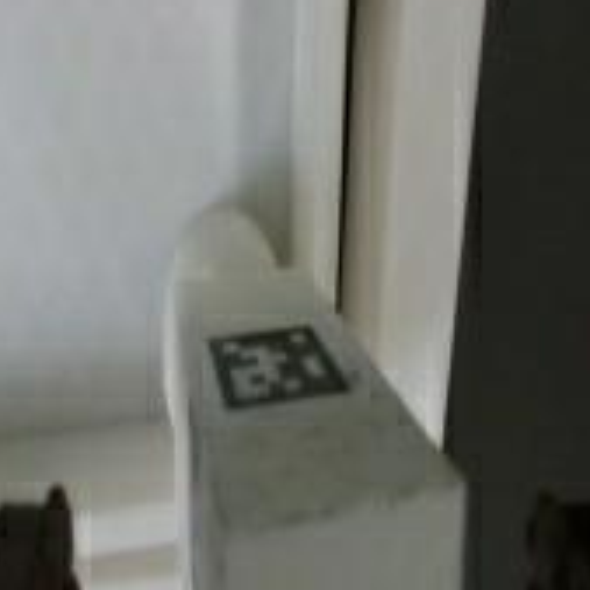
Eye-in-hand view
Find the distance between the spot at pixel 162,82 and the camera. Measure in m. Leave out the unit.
0.143
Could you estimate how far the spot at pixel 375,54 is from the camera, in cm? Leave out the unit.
13.4
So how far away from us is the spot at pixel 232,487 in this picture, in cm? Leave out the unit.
7.3
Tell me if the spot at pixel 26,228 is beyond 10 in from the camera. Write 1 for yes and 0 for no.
0
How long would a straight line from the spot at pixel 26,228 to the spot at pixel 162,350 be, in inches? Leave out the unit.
1.6
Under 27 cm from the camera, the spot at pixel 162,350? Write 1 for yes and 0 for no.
1
